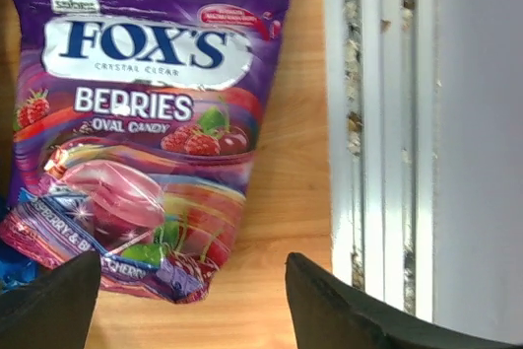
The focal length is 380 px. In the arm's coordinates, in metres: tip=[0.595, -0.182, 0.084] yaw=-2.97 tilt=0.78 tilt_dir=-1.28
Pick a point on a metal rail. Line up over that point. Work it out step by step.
Metal rail: at (378, 125)
Where the gripper would land: (199, 249)
Gap right in the picture ≈ 0.088 m
Gap up in the picture ≈ 0.060 m
Picture right, in the arm's axes = (cos(yaw), sin(yaw)) = (cos(-2.97), sin(-2.97)) = (-0.985, -0.171)
Picture up, in the arm's axes = (-sin(yaw), cos(yaw)) = (0.171, -0.985)
Move = gap right × picture right + gap up × picture up = 0.088 × (-0.985, -0.171) + 0.060 × (0.171, -0.985) = (-0.076, -0.074) m
Goal = tip + move = (0.595, -0.182) + (-0.076, -0.074) = (0.519, -0.256) m
Distance to move = √((-0.076)² + (-0.074)²) = 0.106 m
Lined up to begin with (within 0.02 m)? 0.106 ≥ 0.02, so no
